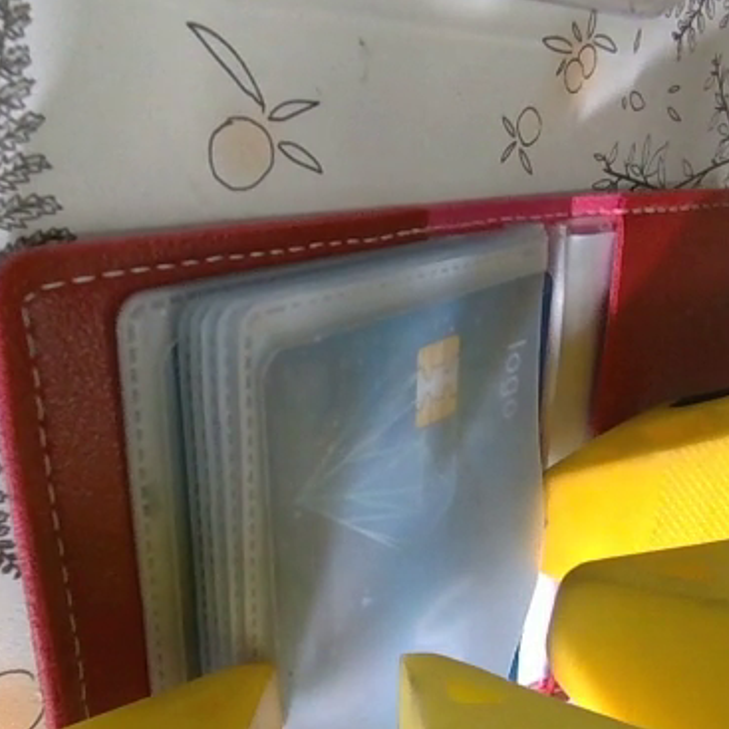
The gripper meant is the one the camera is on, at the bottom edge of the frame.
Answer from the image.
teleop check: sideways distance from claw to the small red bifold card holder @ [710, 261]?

8 centimeters to the right

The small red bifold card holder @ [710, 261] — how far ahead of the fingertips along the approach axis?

9 centimeters

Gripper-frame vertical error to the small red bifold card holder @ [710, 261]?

3 centimeters up

